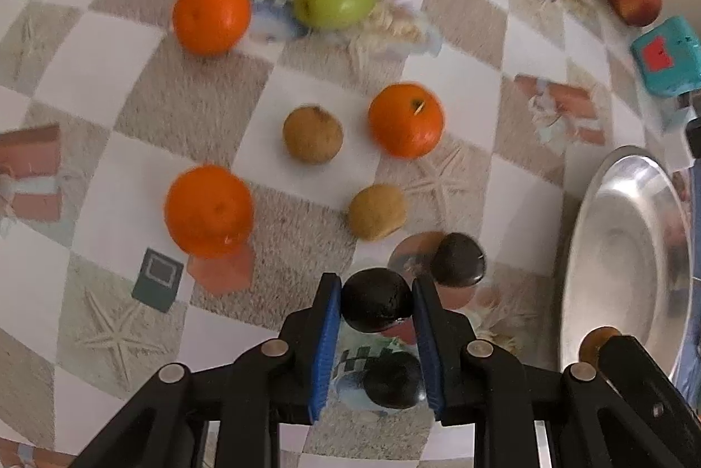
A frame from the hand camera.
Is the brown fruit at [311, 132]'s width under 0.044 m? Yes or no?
yes
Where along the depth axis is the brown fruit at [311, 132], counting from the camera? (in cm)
The distance between the lens and the brown fruit at [311, 132] is 14 cm.
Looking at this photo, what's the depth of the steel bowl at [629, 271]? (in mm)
The steel bowl at [629, 271] is at a depth of 233 mm.
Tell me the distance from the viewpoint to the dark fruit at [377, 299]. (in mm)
The dark fruit at [377, 299] has a depth from the camera of 114 mm.
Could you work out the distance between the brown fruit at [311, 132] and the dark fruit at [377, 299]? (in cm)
The 3D distance between the brown fruit at [311, 132] and the dark fruit at [377, 299] comes to 7 cm.
